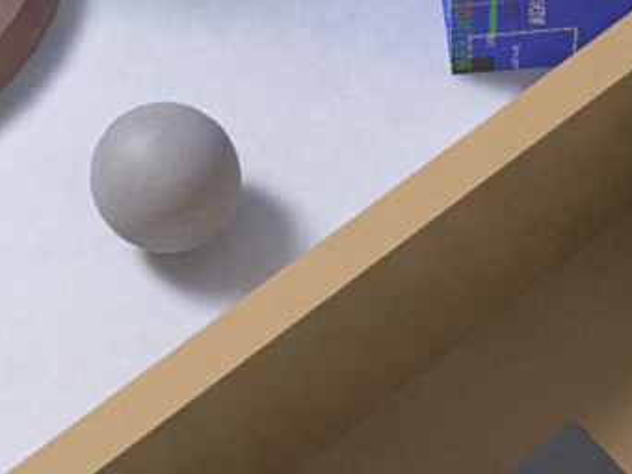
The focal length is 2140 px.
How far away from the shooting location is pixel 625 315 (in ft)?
1.970

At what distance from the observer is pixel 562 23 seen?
2.087 ft

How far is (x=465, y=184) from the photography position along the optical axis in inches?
21.29

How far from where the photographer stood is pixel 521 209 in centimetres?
56.8

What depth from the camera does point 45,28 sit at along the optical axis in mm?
664

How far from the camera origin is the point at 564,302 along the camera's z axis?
0.604m

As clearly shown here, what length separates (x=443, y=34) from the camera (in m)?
0.663

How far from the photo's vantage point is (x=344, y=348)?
1.804 ft

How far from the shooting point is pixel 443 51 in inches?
25.98
